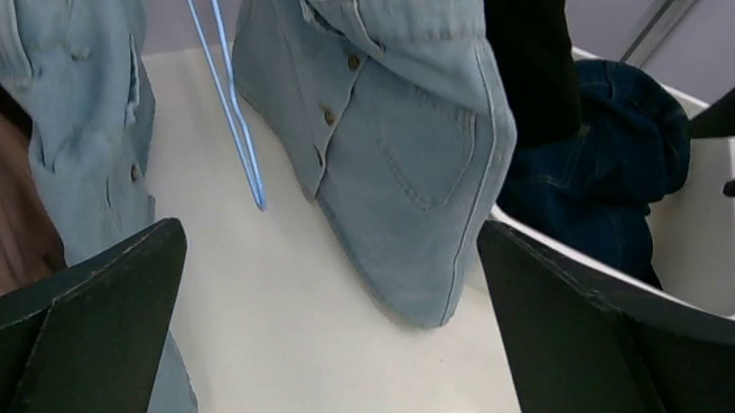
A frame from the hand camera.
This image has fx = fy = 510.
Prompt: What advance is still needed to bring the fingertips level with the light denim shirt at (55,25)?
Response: The approach depth from the fingertips to the light denim shirt at (55,25) is about 13.5 cm.

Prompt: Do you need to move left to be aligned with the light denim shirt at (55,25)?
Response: yes

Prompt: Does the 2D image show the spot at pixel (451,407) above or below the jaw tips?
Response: In the 2D image, the spot at pixel (451,407) is below the jaw tips.

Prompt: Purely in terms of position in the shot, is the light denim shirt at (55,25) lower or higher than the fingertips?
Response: The light denim shirt at (55,25) is higher in the shot.

